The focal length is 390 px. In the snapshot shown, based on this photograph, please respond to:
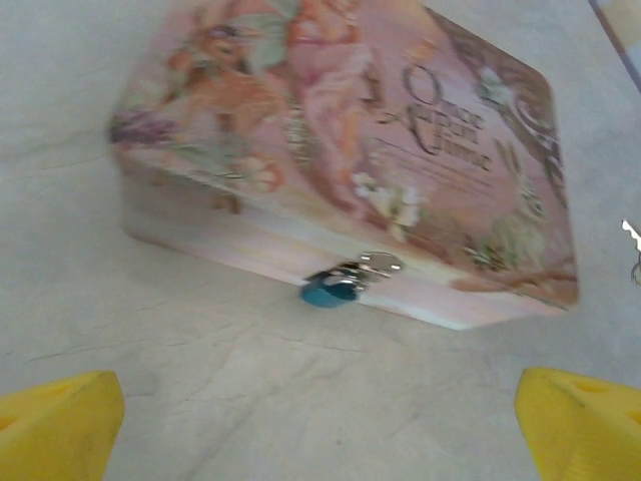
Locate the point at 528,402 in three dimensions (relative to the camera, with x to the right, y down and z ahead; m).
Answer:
(0.049, 0.037, 0.089)

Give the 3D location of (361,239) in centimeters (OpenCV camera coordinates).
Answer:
(2.0, -0.1, 16.7)

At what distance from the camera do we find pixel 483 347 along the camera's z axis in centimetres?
28.2

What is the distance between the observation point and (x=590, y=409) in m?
0.07

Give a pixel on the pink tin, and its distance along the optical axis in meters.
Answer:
(352,151), 0.182 meters

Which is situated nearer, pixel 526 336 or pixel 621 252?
pixel 526 336

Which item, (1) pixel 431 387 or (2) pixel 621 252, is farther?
(2) pixel 621 252

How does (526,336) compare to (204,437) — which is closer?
(204,437)

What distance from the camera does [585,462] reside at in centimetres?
7.1

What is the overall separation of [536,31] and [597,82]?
109mm

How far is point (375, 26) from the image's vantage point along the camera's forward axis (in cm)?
22.0

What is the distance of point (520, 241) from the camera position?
0.683 feet

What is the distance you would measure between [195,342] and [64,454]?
0.14m

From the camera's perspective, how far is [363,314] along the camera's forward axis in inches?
9.93

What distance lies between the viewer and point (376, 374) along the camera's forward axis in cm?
24.2

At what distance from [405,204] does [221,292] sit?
112 millimetres

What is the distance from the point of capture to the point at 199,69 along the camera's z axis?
16.2 cm

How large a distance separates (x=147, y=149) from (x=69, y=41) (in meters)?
0.16
